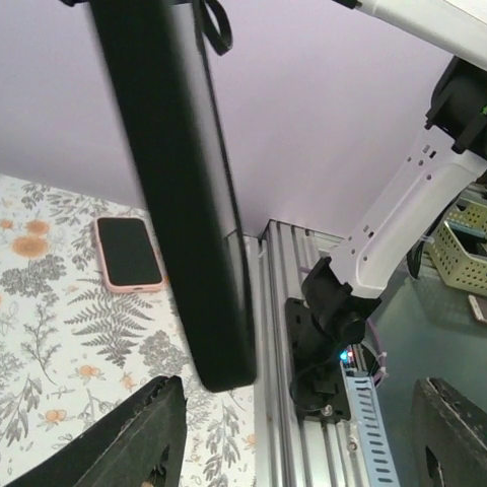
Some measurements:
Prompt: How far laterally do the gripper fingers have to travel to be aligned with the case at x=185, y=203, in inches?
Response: Left by 0.8 inches.

